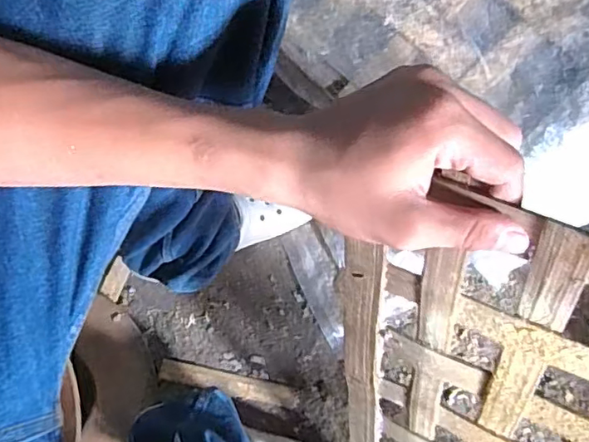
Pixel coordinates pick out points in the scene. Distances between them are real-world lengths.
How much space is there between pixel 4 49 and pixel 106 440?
0.551m

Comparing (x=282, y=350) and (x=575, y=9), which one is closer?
(x=575, y=9)

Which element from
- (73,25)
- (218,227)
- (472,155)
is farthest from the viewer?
(218,227)

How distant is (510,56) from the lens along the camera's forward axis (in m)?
0.434

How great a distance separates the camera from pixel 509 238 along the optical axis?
0.268m

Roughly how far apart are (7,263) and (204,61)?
0.529 ft

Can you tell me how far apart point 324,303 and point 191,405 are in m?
0.204

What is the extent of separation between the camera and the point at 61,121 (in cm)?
26.4

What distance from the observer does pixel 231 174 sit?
267 mm

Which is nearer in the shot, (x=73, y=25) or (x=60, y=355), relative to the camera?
(x=73, y=25)

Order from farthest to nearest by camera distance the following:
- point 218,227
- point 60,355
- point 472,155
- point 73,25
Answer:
point 218,227 > point 60,355 > point 73,25 > point 472,155

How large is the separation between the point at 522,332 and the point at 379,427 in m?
0.232

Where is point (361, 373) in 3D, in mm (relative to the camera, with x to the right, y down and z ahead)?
(53, 120, 449)

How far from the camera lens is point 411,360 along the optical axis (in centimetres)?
40.4

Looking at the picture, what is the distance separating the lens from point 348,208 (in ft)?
0.851

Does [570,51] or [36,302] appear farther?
[570,51]

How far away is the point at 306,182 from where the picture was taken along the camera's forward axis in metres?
0.262

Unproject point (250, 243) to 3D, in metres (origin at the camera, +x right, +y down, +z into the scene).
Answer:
(-0.056, 0.029, 0.717)

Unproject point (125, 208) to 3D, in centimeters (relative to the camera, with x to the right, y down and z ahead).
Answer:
(-10.2, -0.7, 34.5)

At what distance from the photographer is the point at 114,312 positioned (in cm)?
72.3

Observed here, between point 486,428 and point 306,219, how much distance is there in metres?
0.380

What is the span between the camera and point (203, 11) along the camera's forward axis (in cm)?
30.4

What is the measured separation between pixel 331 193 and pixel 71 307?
7.36 inches
